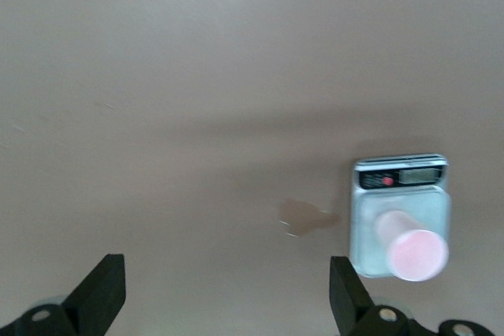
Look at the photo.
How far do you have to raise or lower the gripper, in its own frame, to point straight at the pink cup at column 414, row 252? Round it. 12 cm down
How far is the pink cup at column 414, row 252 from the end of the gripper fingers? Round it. around 38 cm
